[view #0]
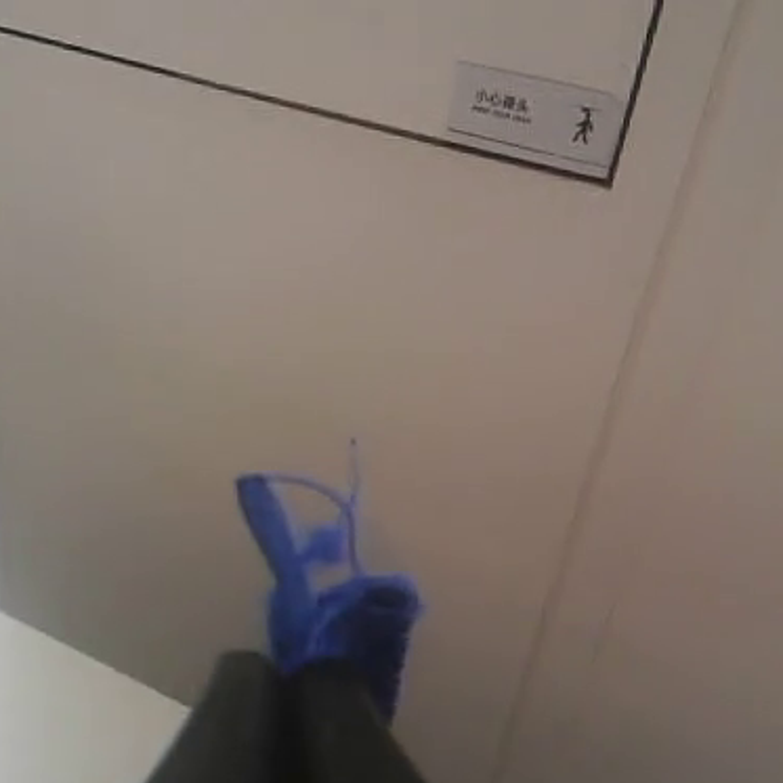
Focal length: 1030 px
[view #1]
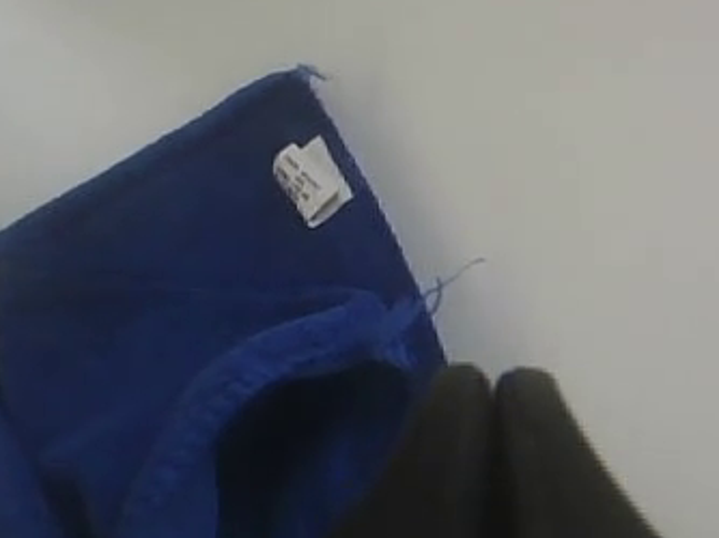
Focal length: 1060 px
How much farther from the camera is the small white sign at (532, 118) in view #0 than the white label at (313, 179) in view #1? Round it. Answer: 56 centimeters
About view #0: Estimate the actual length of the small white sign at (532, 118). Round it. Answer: about 15 centimeters
